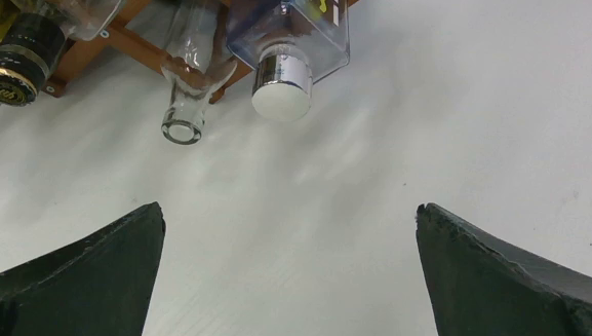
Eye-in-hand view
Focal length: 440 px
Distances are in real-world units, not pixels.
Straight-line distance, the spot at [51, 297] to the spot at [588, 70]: 543 millimeters.
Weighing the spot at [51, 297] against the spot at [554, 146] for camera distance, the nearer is the spot at [51, 297].
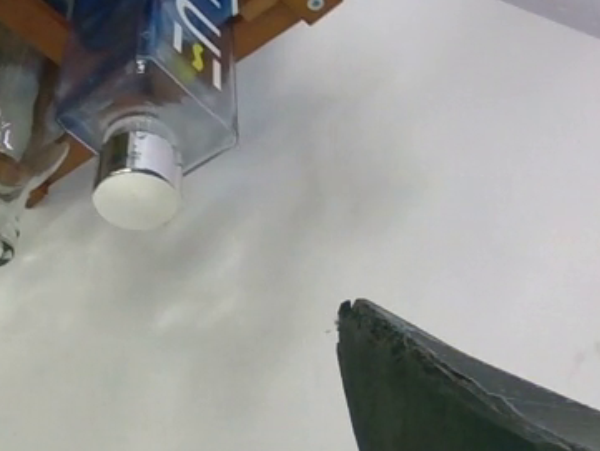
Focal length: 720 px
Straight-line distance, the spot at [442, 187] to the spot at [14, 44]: 289 millimeters.
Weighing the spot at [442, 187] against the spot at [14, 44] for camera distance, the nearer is the spot at [14, 44].
